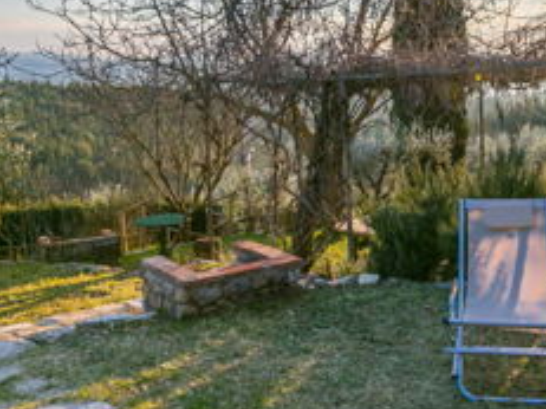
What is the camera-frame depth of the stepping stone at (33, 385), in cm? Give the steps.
Edge pixels: (13, 387), (49, 384)
Physical span parallel to the image plane ≈ 19.0 cm
Span in pixels = √((49 − 13)² + (387 − 384)²) = 36 px
Focal length ≈ 800 px
Distance from the camera = focal length × physical span ÷ span in pixels = 800 × 19.0 ÷ 36 = 422.2 cm
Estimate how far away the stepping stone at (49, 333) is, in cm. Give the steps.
Edge pixels: (29, 336), (74, 331)
Physical span parallel to the image plane ≈ 30.3 cm
Span in pixels = √((74 − 29)² + (336 − 331)²) = 45 px
Distance from the camera = focal length × physical span ÷ span in pixels = 800 × 30.3 ÷ 45 = 538.7 cm
